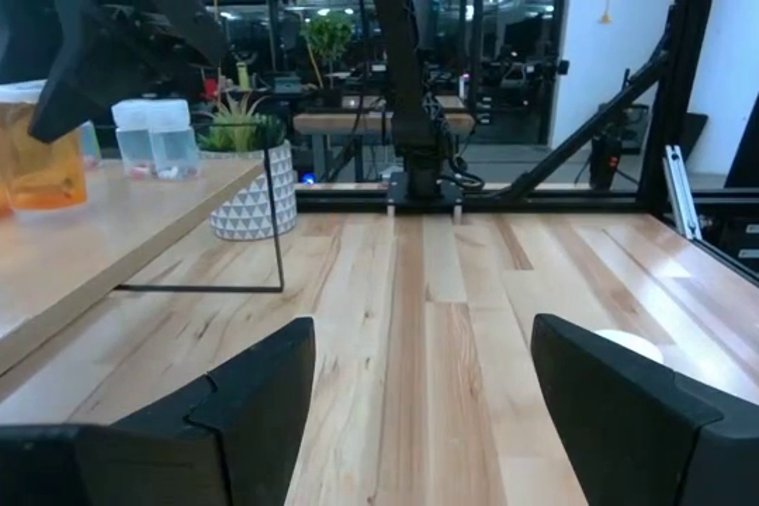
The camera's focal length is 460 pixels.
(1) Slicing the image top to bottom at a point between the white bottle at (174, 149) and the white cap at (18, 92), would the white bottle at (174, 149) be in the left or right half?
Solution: right
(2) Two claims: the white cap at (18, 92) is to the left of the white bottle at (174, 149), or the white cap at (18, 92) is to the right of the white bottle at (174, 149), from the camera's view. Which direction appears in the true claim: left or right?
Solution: left
